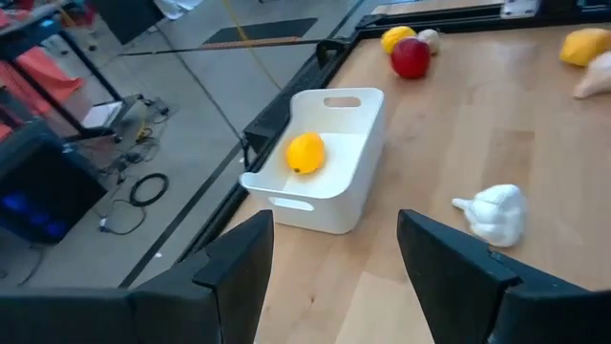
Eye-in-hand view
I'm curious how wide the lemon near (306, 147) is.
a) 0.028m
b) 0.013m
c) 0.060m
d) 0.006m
c
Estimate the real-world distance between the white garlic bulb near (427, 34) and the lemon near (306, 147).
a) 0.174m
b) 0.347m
b
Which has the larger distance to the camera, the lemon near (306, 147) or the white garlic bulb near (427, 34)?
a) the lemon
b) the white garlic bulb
b
